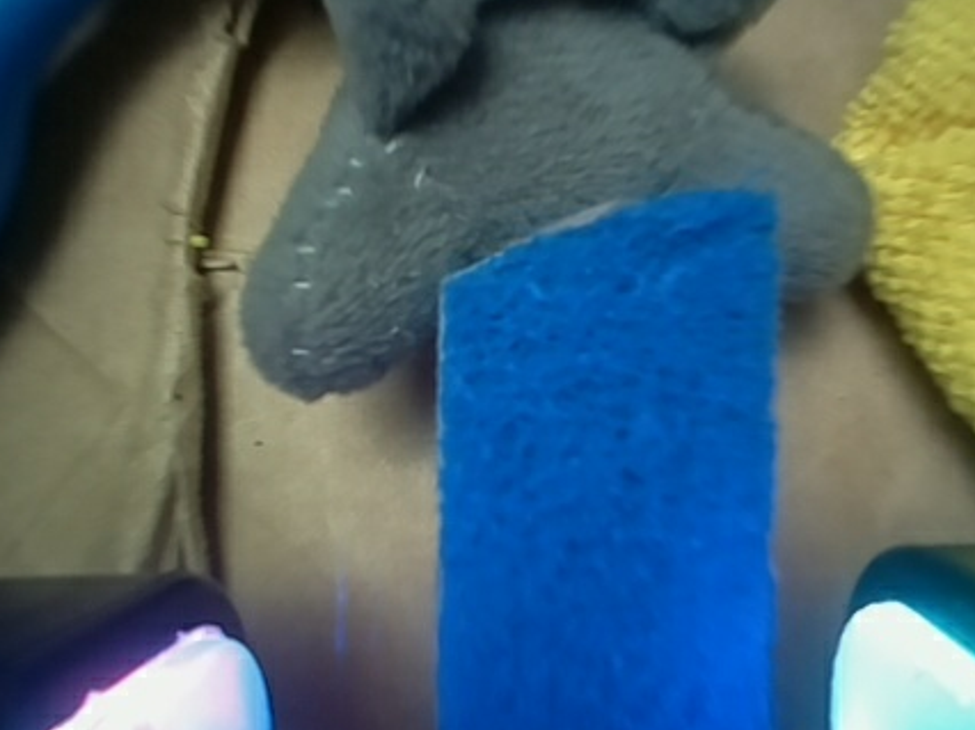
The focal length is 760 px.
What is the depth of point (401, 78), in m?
0.059
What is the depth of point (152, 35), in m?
0.101
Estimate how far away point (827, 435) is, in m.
0.086
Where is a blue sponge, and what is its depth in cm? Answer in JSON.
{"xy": [607, 348], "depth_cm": 5.4}
